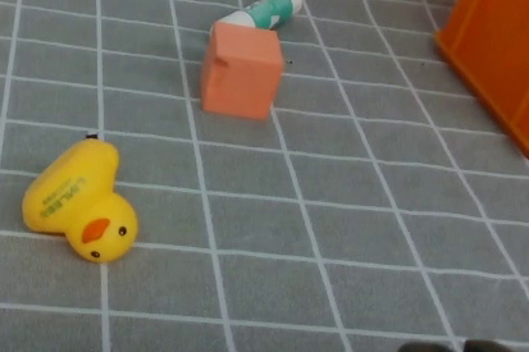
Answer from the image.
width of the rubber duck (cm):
5
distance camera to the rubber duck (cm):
32
